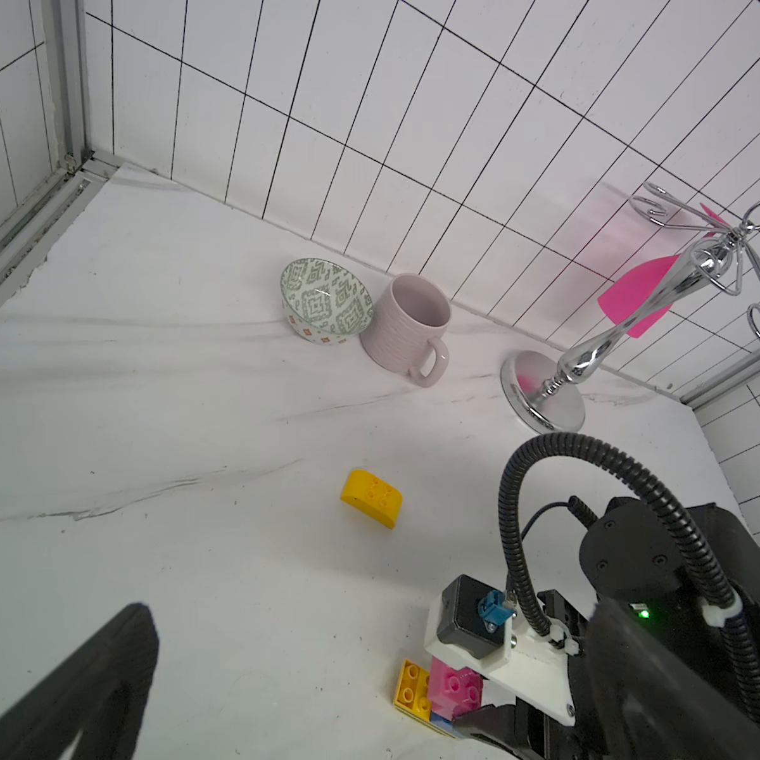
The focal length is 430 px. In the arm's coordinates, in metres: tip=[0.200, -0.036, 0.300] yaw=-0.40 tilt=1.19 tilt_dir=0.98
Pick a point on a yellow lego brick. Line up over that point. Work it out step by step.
Yellow lego brick: at (368, 494)
Where the gripper would land: (184, 711)
Gap right in the picture ~ 0.135 m
Gap up in the picture ~ 0.169 m
Picture right, in the arm's axes = (cos(yaw), sin(yaw)) = (cos(-0.40), sin(-0.40)) = (0.921, -0.389)
Picture up, in the arm's axes = (-sin(yaw), cos(yaw)) = (0.389, 0.921)
Move = gap right * picture right + gap up * picture up = 0.135 * (0.921, -0.389) + 0.169 * (0.389, 0.921) = (0.190, 0.103) m
New position = tip + move = (0.200, -0.036) + (0.190, 0.103) = (0.390, 0.067) m
Length of the move = sqrt(0.190**2 + 0.103**2) = 0.216 m
Lined up before moving (within 0.02 m)? 0.216 >= 0.02, so no
